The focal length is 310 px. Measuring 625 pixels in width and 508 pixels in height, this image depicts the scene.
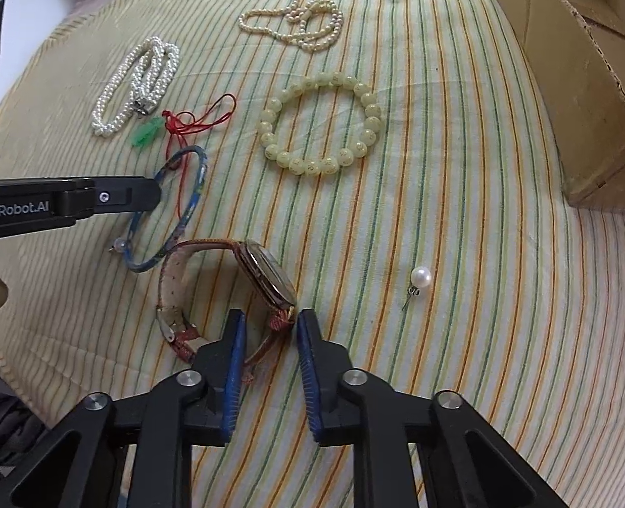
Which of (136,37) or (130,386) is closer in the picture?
(130,386)

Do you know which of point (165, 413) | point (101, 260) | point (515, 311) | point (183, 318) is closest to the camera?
point (165, 413)

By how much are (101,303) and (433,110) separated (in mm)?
203

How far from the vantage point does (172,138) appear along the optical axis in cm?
15.9

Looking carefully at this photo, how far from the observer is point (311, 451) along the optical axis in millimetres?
109

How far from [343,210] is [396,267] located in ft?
0.106

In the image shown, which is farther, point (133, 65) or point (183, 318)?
point (133, 65)

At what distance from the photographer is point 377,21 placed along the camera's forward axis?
0.482 ft

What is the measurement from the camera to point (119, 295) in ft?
0.473

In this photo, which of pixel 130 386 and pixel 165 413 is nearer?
pixel 165 413

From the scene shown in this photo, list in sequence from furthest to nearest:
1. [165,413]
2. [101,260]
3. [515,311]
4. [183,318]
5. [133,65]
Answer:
[133,65] > [101,260] > [183,318] > [515,311] > [165,413]

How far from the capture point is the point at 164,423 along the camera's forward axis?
5.7 centimetres

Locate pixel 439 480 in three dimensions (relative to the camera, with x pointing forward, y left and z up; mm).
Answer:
(53, -31, -52)

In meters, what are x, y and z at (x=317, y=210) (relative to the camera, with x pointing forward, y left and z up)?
(0.131, -0.002, 0.018)

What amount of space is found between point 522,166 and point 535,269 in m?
0.047

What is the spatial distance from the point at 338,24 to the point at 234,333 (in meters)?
0.177

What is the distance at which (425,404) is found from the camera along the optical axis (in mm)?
74

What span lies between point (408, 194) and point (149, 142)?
151 mm

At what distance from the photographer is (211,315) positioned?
0.430 feet

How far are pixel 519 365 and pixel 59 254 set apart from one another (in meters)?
0.270

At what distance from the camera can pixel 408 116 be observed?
13.1 cm

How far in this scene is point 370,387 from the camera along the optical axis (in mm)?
77

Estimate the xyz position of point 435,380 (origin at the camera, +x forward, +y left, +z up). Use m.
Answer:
(0.107, -0.048, -0.048)
